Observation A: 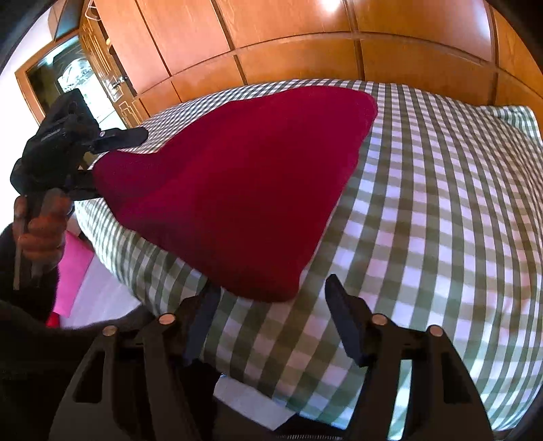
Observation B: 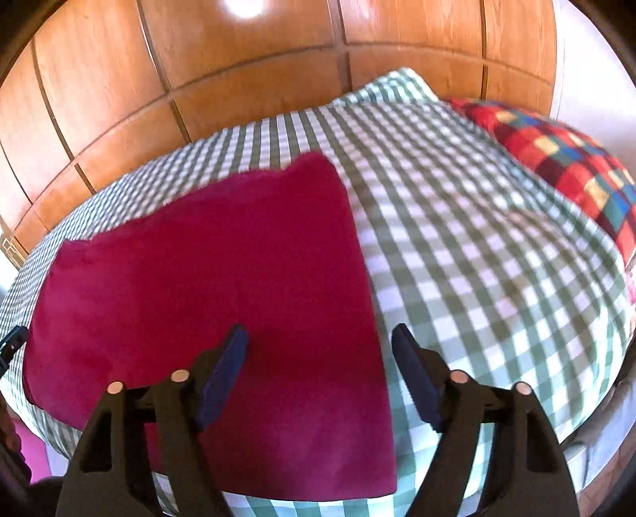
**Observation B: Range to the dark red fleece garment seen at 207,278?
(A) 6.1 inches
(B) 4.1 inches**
(A) 6.1 inches

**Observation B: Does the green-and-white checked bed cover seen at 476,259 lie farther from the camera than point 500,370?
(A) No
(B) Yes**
(B) Yes

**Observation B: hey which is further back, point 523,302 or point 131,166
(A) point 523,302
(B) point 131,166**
(B) point 131,166

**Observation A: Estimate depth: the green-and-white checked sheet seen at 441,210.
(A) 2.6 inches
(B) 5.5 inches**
(B) 5.5 inches

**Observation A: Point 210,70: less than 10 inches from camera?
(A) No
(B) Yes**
(A) No

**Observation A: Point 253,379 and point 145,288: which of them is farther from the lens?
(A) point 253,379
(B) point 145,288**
(B) point 145,288

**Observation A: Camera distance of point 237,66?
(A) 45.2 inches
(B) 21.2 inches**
(B) 21.2 inches

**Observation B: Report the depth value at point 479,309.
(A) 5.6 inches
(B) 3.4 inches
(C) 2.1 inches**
(A) 5.6 inches

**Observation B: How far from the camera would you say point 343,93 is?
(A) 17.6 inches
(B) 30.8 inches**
(A) 17.6 inches

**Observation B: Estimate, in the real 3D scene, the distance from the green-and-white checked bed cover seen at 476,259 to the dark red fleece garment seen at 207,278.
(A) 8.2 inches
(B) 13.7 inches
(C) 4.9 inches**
(A) 8.2 inches

